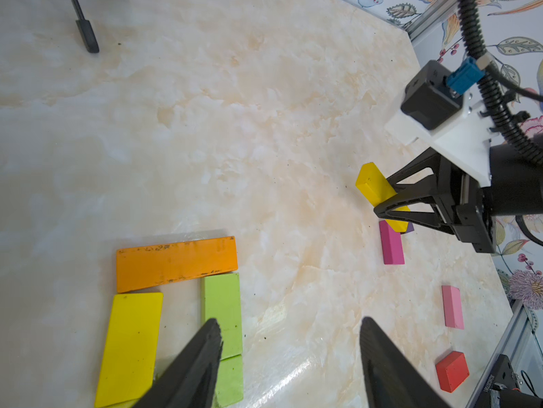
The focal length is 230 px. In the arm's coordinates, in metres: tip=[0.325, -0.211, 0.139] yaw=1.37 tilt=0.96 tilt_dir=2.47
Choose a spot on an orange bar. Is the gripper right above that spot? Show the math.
Orange bar: pixel (175, 262)
Going straight down, the gripper lands at: (216, 312)
Gap right in the image ≈ -0.035 m
Gap up in the image ≈ 0.035 m
Image right, in the arm's axes = (cos(yaw), sin(yaw)) = (cos(1.37), sin(1.37)) = (0.199, 0.980)
Image up, in the arm's axes = (-sin(yaw), cos(yaw)) = (-0.980, 0.199)
Move = gap right × image right + gap up × image up = -0.035 × (0.199, 0.980) + 0.035 × (-0.980, 0.199) = (-0.041, -0.027) m
Goal = tip + move = (0.325, -0.211) + (-0.041, -0.027) = (0.284, -0.238) m
Distance to move = √((-0.041)² + (-0.027)²) = 0.049 m
Lined up (within 0.02 m)? 0.049 ≥ 0.02, so no
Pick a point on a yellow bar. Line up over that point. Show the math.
Yellow bar: pixel (131, 344)
Going straight down, the gripper lands at: (216, 312)
Gap right in the image ≈ -0.054 m
Gap up in the image ≈ -0.016 m
Image right, in the arm's axes = (cos(yaw), sin(yaw)) = (cos(1.37), sin(1.37)) = (0.199, 0.980)
Image up, in the arm's axes = (-sin(yaw), cos(yaw)) = (-0.980, 0.199)
Move = gap right × image right + gap up × image up = -0.054 × (0.199, 0.980) + (-0.016) × (-0.980, 0.199) = (0.005, -0.056) m
Goal = tip + move = (0.325, -0.211) + (0.005, -0.056) = (0.330, -0.267) m
Distance to move = √(0.005² + (-0.056)²) = 0.056 m
Lined up before the move (within 0.02 m)? 0.056 ≥ 0.02, so no
